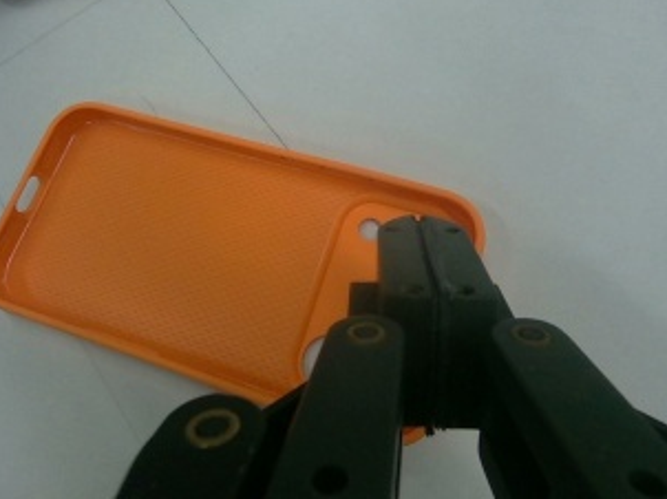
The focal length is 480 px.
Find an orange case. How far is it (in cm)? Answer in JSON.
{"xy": [182, 250], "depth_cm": 15.9}
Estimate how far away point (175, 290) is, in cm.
15.5
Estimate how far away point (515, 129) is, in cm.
16.6
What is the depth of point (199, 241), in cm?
15.9
